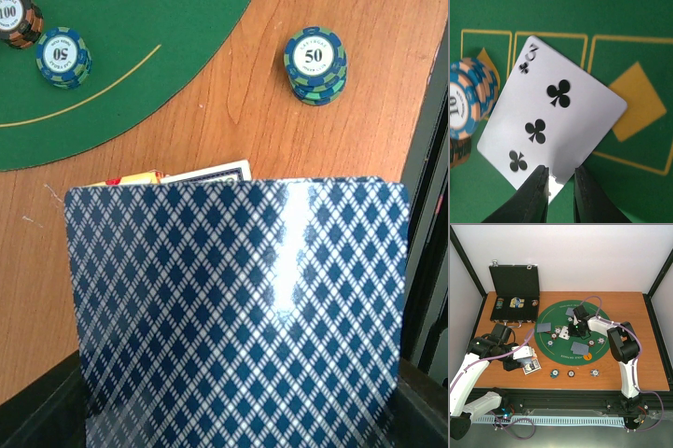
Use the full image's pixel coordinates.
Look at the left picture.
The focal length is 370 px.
(1) Could you estimate how far the blue-backed card at pixel (236, 309) is from the camera?
Solution: 2.3 inches, roughly.
(2) Could you estimate how far the spot at pixel (113, 103) is from the camera?
Solution: 11.2 inches, roughly.
(3) Could you estimate how far the spot at pixel (39, 343) is from the camera?
Solution: 12.0 inches, roughly.
(4) Could you estimate how far the spot at pixel (167, 92) is from the camera?
Solution: 10.9 inches, roughly.
